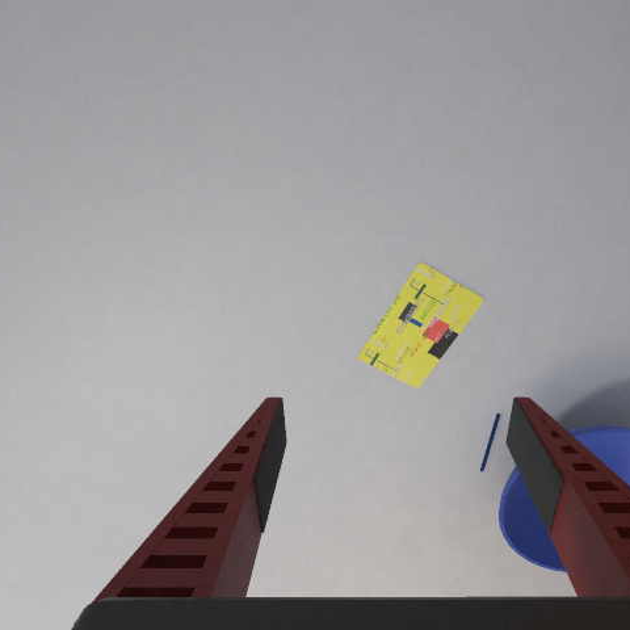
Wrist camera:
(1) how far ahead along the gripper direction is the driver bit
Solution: 15.9 cm
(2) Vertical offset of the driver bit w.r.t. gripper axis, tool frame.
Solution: 14.5 cm down
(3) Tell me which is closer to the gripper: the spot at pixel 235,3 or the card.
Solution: the card
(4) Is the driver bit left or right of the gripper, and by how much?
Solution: 9.2 cm right
